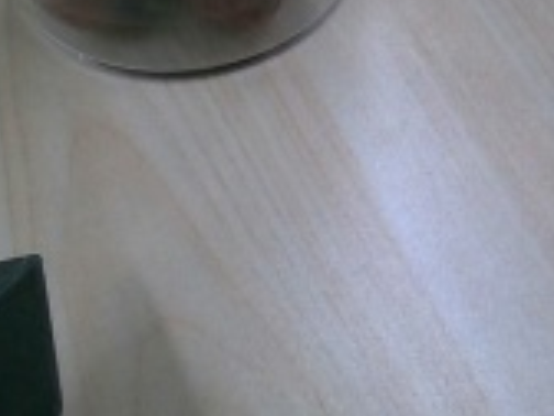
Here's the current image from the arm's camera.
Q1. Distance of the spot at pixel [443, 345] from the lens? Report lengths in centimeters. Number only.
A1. 13.4

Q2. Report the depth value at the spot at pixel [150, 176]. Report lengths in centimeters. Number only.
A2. 15.8

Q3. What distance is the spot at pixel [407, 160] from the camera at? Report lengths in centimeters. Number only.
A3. 15.5

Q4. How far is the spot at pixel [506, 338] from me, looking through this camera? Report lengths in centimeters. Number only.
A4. 13.3

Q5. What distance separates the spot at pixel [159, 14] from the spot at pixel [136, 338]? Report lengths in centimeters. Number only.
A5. 6.9

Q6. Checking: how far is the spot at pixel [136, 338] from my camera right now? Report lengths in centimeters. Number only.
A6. 13.9

